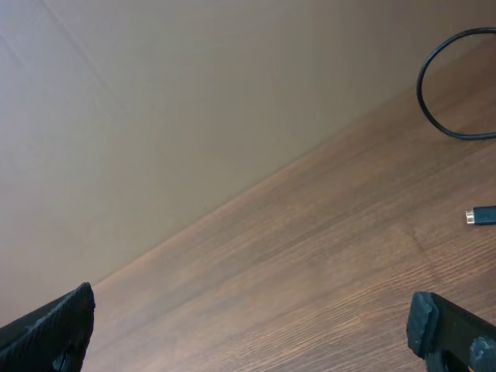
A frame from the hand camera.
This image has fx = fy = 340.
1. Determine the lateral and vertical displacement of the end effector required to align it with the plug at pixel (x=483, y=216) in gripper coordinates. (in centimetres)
19 cm right; 7 cm down
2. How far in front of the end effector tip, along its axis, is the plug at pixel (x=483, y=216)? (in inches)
7 in
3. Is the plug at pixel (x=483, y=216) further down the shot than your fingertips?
no
